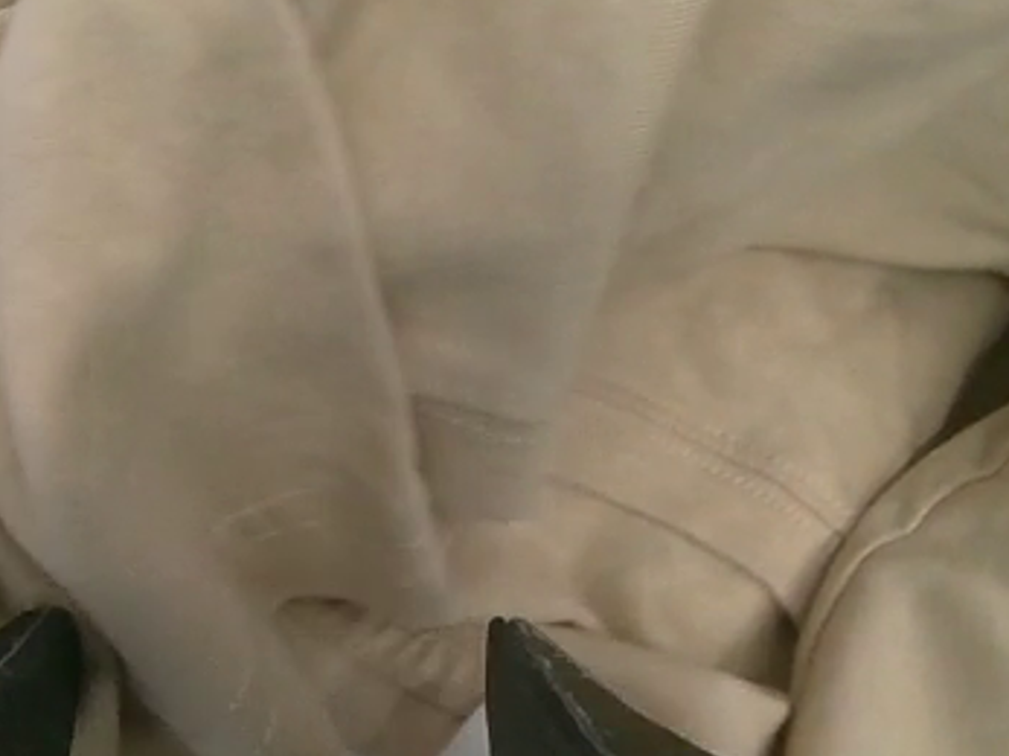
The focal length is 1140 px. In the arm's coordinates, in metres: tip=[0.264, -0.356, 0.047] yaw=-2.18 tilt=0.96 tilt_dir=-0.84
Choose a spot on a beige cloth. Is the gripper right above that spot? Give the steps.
Beige cloth: at (295, 213)
Going straight down, the gripper lands at: (265, 640)
Error right in the image ≈ -0.006 m (measured in the arm's xy plane; from this camera angle, the point appears right of the landing spot)
Error up in the image ≈ 0.051 m
Image right, in the arm's axes = (cos(yaw), sin(yaw)) = (cos(-2.18), sin(-2.18)) = (-0.572, -0.820)
Image up, in the arm's axes = (-sin(yaw), cos(yaw)) = (0.820, -0.572)
Move = error right * image right + error up * image up = -0.006 * (-0.572, -0.820) + 0.051 * (0.820, -0.572) = (0.045, -0.024) m
New position = tip + move = (0.264, -0.356) + (0.045, -0.024) = (0.309, -0.380) m
Length of the move = sqrt(0.045^2 + (-0.024)^2) = 0.051 m
Lined up (within 0.02 m)? 0.051 >= 0.02, so no
